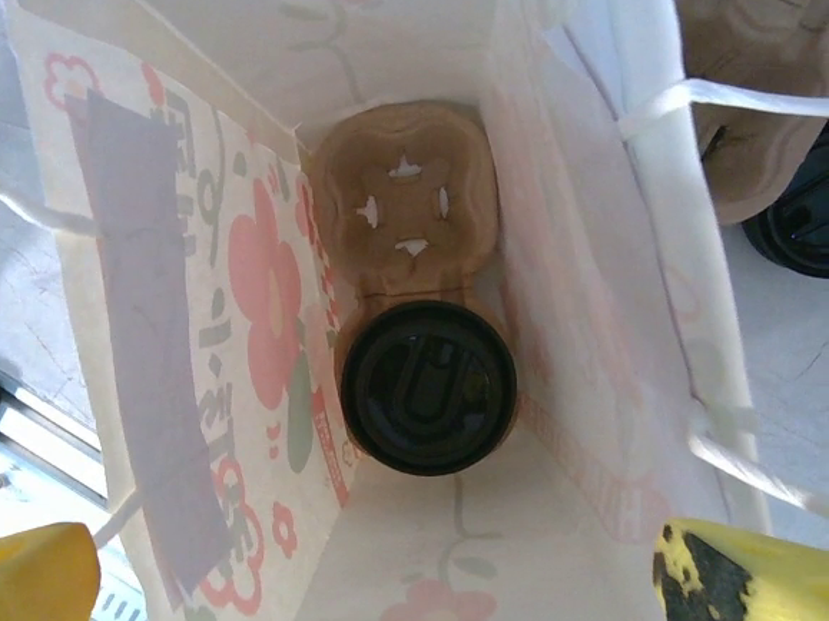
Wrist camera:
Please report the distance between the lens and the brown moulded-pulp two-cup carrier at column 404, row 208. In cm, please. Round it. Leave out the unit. 37
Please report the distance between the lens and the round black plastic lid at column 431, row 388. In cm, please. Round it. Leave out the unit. 27
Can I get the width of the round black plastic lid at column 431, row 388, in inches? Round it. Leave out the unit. 3
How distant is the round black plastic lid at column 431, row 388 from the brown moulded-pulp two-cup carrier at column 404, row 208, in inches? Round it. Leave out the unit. 6
